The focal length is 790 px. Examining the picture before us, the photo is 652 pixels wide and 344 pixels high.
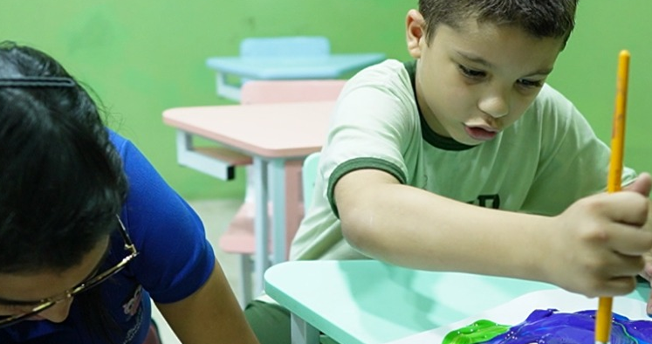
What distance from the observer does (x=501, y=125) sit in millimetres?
1054

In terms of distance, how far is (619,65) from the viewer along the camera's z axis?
599 millimetres

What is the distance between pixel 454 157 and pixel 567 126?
198 millimetres

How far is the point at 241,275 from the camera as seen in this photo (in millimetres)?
2158

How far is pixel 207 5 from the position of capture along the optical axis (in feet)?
11.9

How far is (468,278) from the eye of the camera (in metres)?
0.91

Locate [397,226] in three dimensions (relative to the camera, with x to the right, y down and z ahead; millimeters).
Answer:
(72, 55, 807)

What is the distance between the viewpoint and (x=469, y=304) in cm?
85

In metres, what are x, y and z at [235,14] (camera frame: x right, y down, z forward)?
(-0.43, -0.74, 3.67)

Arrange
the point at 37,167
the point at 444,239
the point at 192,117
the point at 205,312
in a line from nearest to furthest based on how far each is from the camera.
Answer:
the point at 37,167, the point at 444,239, the point at 205,312, the point at 192,117

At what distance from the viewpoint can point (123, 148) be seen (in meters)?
0.85

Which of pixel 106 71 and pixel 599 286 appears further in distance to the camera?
pixel 106 71

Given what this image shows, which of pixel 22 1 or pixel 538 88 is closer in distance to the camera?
pixel 538 88

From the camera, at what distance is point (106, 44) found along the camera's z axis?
3.60 metres

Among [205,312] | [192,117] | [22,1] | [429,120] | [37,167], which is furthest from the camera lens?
[22,1]

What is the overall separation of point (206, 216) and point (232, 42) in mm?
828

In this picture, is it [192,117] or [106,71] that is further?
[106,71]

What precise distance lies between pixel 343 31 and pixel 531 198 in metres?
2.59

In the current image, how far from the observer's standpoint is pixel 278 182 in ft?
5.54

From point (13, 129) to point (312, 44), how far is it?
2891 mm

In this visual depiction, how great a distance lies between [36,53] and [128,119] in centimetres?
307

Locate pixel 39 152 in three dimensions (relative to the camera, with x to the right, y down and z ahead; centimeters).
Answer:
(-23, -2, 62)

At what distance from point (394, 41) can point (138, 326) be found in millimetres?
2962
